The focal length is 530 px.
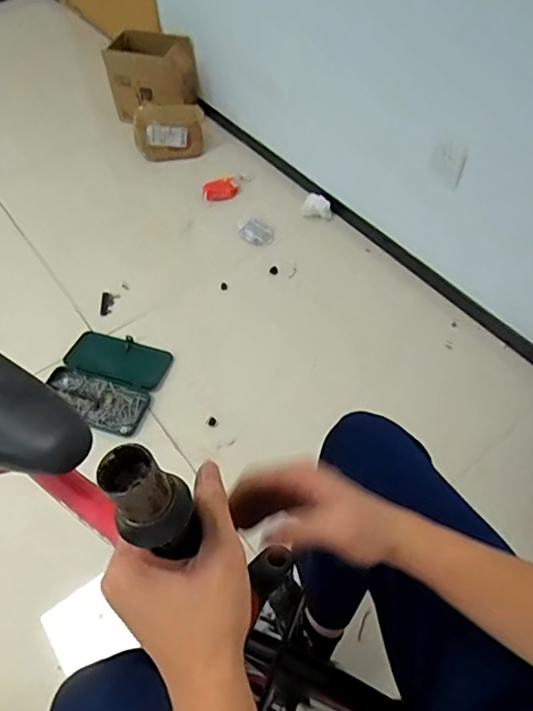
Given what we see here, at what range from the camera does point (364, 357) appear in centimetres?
144.2

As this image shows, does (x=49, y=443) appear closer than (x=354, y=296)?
Yes

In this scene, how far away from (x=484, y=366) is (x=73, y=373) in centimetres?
101.0

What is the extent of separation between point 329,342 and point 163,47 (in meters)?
1.077

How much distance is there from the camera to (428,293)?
4.617 feet

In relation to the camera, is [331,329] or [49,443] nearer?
[49,443]

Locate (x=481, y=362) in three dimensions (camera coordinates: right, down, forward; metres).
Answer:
(0.541, 0.018, 1.328)

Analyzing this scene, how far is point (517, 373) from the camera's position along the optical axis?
1.293 m

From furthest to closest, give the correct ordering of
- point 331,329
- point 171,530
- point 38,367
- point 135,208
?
point 135,208, point 331,329, point 38,367, point 171,530

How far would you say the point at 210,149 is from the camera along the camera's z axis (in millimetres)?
1761

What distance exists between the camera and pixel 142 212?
1707 mm

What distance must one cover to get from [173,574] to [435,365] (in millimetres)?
1198

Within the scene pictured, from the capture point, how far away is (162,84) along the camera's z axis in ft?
5.599

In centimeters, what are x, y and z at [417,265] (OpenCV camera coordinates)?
(40.3, -24.1, 141.0)

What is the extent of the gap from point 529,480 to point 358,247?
30.38 inches

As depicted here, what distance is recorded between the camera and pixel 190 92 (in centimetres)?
179.0

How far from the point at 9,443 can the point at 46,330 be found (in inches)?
36.57

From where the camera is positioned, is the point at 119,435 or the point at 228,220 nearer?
the point at 119,435

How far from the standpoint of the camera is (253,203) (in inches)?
62.11

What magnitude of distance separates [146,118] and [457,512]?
1.487 meters

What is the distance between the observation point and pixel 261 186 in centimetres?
161.7

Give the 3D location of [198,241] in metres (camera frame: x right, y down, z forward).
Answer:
(-0.202, -0.336, 1.551)

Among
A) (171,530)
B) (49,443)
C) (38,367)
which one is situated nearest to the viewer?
(171,530)
